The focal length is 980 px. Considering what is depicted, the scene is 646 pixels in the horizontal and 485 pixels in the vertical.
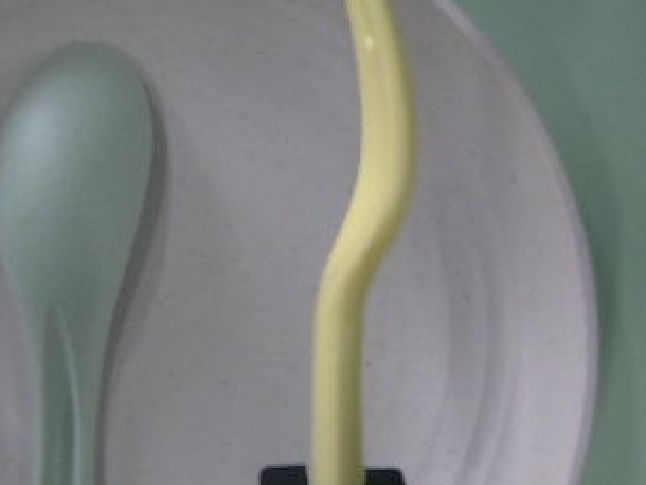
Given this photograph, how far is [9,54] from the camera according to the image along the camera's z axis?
0.683 ft

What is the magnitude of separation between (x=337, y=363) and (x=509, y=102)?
7.5 centimetres

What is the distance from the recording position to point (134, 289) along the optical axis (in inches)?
8.53

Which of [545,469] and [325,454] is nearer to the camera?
[325,454]

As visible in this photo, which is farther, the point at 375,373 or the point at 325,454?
the point at 375,373

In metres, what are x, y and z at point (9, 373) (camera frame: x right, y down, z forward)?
(-0.071, 0.030, 0.220)

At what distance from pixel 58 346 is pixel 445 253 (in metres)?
0.086

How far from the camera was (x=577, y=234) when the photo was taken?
0.667 feet

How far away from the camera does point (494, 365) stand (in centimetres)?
21.5

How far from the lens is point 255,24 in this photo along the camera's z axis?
210 millimetres

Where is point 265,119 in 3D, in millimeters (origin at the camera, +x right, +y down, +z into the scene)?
(-13, -27, 214)

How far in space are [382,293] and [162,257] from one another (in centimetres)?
4.9

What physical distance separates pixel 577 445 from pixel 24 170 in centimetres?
12.8

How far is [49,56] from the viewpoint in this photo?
21.0 centimetres

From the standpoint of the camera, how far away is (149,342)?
21.8 cm

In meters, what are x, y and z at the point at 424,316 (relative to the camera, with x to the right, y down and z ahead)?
(0.022, 0.016, 0.217)

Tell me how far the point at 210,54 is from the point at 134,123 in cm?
2.3

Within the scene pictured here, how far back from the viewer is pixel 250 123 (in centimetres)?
21.4

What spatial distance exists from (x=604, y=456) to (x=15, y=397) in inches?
5.16

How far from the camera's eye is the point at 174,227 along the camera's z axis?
8.50 inches
